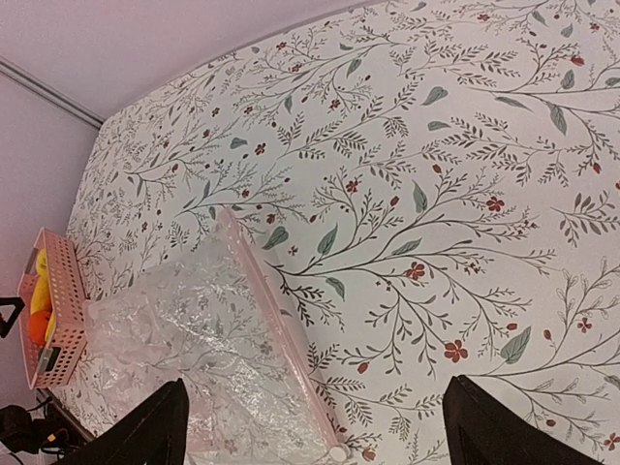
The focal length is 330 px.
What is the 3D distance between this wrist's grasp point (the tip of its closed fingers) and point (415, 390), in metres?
0.183

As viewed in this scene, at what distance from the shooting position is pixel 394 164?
309mm

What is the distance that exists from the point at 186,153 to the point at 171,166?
0.114ft

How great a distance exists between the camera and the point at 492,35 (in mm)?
294

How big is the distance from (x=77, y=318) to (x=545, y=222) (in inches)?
26.03

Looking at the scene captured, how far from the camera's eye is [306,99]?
0.392 metres

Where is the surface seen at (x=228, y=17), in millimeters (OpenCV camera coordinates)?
(-142, -364, 473)

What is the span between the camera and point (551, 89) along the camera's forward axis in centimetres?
24.7

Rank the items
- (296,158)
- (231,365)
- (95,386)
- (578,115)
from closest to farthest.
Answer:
(578,115) < (231,365) < (296,158) < (95,386)

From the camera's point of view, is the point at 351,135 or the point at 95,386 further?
the point at 95,386

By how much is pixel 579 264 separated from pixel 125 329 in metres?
0.562

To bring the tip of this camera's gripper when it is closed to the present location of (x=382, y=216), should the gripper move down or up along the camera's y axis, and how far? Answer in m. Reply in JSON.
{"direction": "up", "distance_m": 0.066}

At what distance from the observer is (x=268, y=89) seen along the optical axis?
43.4 cm

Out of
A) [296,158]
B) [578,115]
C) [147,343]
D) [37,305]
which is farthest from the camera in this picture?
[37,305]

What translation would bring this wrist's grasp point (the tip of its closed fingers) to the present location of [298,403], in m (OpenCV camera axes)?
(-0.013, 0.109, 0.187)

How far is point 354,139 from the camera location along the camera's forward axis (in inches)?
13.37

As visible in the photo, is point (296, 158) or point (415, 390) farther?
point (296, 158)

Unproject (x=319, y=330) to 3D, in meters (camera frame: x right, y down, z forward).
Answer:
(0.007, 0.091, 0.294)

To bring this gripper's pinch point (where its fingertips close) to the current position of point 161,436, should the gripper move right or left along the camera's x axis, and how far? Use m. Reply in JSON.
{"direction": "left", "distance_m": 0.044}

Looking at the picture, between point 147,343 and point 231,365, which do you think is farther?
point 147,343

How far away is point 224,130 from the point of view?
45.1cm

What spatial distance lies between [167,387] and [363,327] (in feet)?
0.698

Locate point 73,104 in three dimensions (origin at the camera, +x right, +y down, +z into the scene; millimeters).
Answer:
(-650, -346, 695)

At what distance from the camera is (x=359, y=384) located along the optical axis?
0.855 ft

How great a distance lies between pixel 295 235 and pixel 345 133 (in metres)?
0.123

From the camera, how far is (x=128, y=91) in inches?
26.34

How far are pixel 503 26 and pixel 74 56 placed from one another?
2.657 feet
